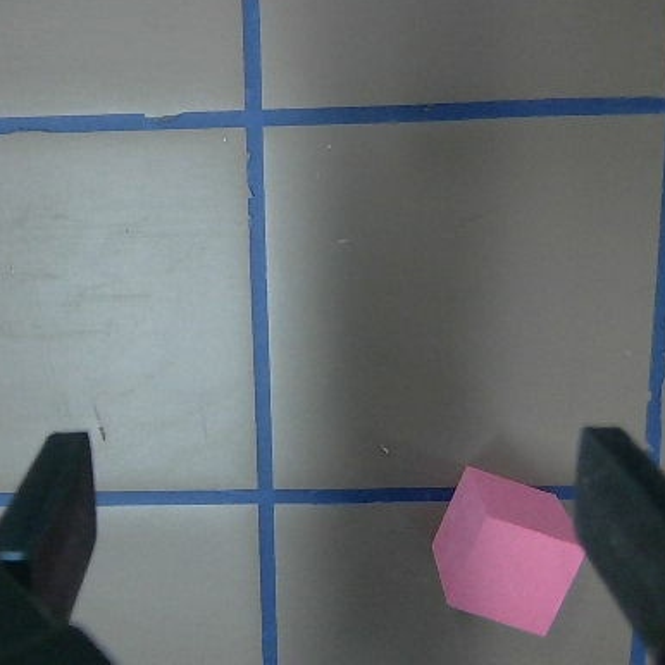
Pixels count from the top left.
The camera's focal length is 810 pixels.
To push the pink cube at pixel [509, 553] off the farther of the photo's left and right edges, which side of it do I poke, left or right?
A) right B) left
A
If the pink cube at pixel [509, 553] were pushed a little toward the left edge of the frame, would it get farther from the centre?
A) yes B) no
B
